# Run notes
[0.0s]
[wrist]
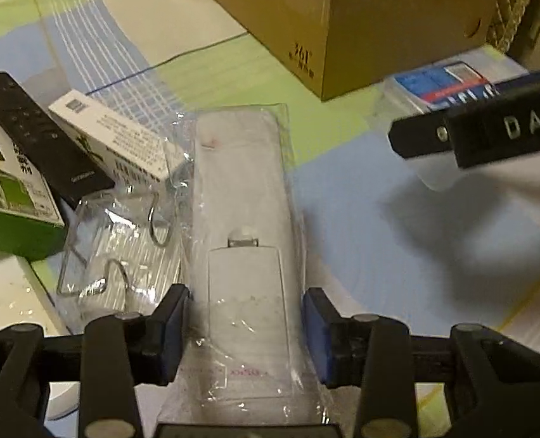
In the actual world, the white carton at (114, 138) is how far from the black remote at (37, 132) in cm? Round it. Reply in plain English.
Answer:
6 cm
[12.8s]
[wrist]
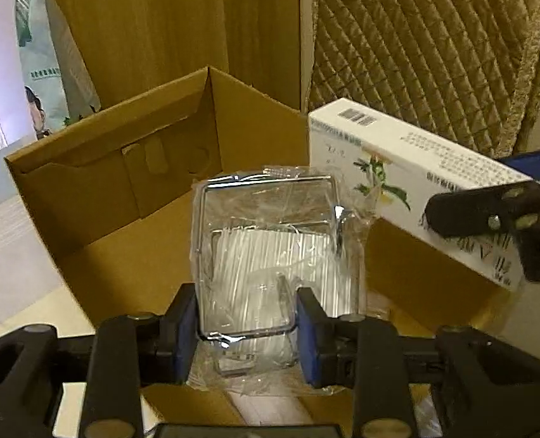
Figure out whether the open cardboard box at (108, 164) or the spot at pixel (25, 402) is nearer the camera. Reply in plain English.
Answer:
The spot at pixel (25, 402) is in front.
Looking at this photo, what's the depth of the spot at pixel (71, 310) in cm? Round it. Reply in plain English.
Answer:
Looks like 39 cm.
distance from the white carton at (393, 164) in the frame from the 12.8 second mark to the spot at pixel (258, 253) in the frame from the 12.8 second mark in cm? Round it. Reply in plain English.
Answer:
approx 8 cm
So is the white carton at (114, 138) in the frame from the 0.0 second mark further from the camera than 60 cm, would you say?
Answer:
No
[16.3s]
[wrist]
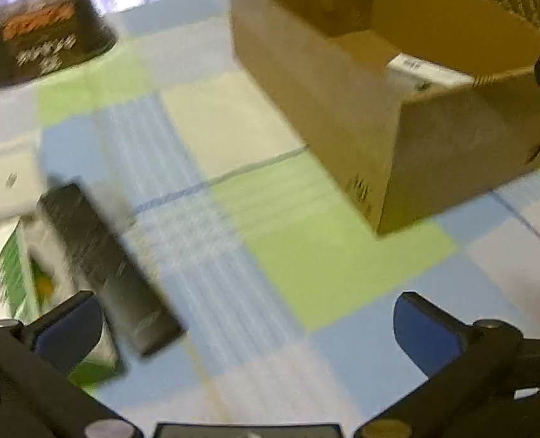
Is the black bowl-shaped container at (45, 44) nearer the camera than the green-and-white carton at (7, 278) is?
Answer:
No
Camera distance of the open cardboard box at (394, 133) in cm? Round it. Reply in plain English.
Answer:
It's roughly 30 cm from the lens.
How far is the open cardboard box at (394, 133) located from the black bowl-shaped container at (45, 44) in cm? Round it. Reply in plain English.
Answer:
Close to 47 cm.
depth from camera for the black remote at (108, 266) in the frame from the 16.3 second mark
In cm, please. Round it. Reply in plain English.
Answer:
32 cm, roughly.
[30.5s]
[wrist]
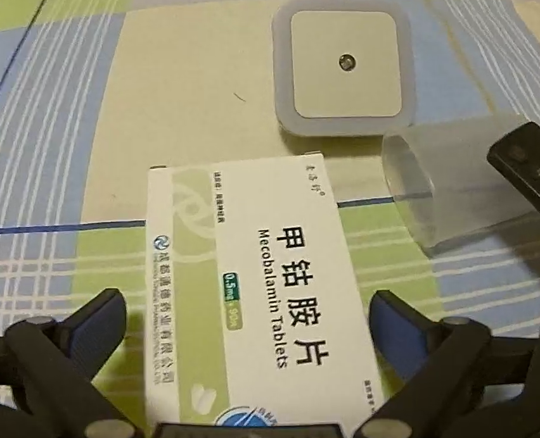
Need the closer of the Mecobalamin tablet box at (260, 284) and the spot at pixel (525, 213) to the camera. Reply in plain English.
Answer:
The nearer one is the Mecobalamin tablet box at (260, 284).
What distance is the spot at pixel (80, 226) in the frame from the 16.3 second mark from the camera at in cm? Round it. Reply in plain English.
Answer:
Maybe 33 cm.
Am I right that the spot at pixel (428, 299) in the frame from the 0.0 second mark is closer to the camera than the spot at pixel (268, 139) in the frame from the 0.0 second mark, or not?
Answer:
No
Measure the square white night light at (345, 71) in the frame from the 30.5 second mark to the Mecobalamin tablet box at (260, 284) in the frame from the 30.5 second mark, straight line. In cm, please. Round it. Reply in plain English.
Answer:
About 10 cm.
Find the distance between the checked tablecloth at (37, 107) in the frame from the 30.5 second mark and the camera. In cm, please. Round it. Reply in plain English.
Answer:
That's 23 cm.
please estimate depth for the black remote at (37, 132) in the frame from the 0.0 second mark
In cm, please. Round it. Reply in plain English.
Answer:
Roughly 30 cm from the viewpoint.
